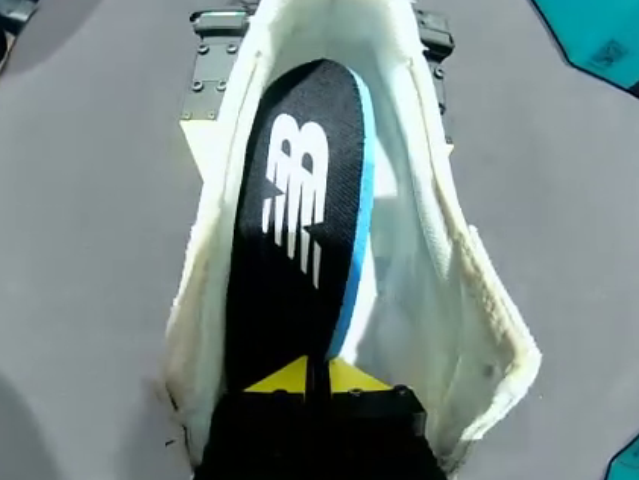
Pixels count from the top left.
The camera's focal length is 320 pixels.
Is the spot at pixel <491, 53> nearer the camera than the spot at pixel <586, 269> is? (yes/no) no
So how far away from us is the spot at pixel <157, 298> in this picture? ~159 mm
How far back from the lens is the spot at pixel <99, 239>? ~162 mm
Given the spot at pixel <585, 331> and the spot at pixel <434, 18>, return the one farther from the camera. the spot at pixel <585, 331>
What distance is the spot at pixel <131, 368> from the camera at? ~151 mm
